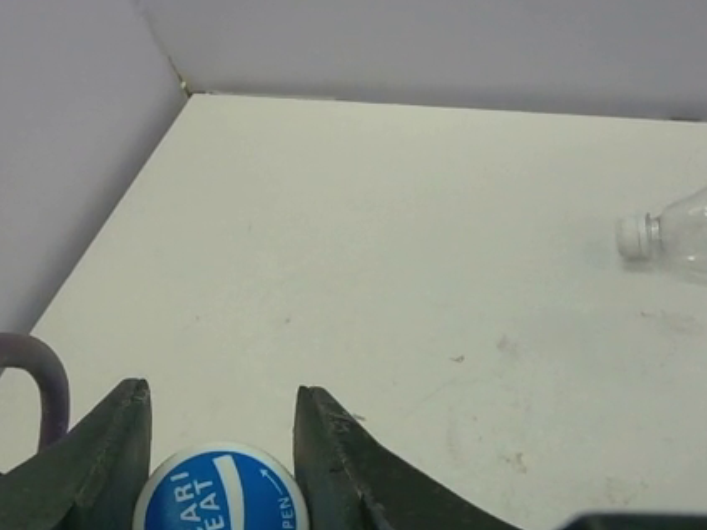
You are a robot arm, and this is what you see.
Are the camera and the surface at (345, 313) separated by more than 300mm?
yes

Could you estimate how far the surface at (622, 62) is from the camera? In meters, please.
0.678

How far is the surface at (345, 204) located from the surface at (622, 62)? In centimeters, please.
27.1

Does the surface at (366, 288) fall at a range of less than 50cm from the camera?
no

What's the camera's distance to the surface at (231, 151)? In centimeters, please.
83.7

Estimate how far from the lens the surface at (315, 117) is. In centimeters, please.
83.2

